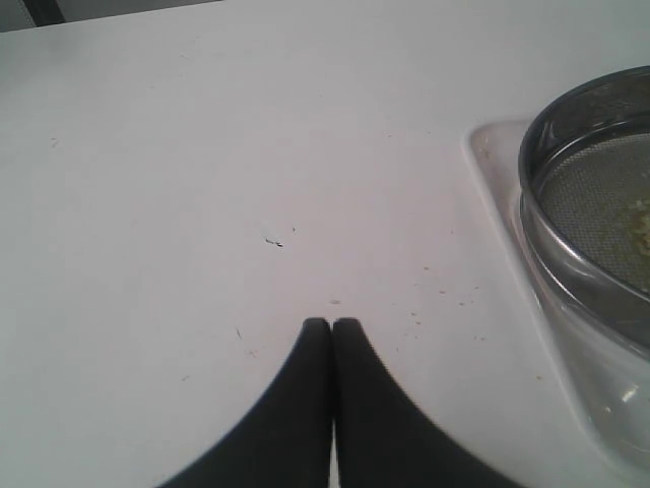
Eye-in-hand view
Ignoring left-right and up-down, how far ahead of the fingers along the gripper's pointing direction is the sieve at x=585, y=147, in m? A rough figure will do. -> 0.23 metres
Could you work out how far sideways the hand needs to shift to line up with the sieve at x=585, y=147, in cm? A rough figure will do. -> 17 centimetres right
